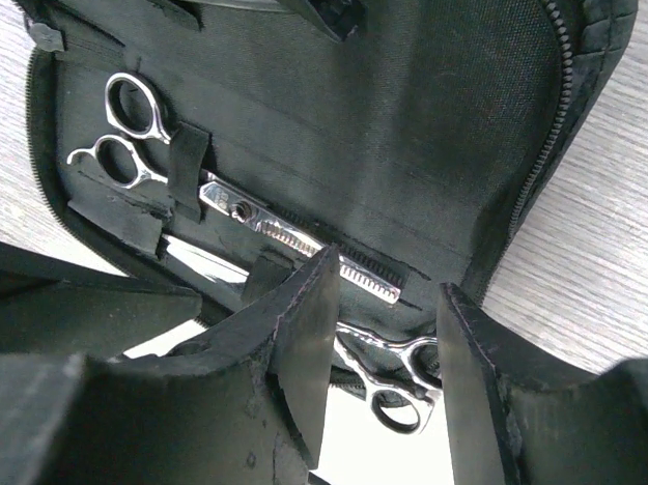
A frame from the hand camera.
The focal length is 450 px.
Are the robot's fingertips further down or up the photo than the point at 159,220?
down
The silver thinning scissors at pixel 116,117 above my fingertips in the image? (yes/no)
yes
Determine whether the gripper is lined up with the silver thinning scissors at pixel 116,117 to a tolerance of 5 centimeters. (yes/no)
no
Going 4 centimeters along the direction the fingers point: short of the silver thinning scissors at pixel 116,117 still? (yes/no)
yes
